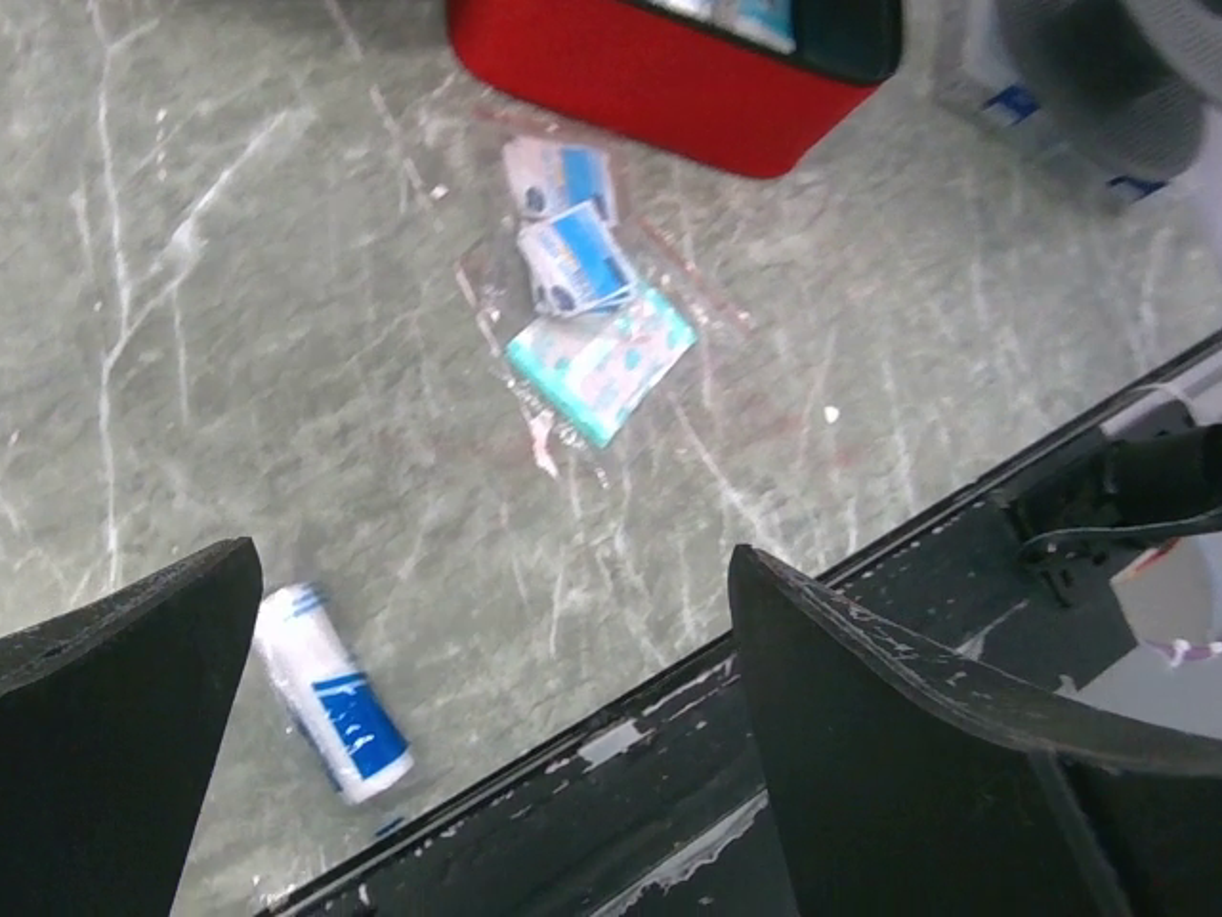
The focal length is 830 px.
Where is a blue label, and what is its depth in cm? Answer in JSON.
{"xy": [361, 725], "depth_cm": 30.5}
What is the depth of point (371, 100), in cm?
40.3
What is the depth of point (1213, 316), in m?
0.62
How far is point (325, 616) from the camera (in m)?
0.32
